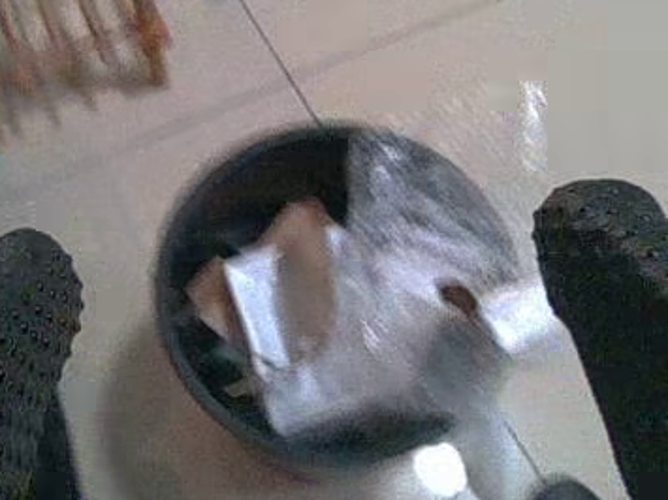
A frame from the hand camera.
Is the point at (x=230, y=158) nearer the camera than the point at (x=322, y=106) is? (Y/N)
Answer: Y
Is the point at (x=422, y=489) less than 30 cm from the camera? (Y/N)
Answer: N
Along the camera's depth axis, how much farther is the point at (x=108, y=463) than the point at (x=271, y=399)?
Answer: 16 cm
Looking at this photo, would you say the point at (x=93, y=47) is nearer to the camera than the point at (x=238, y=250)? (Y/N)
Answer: N
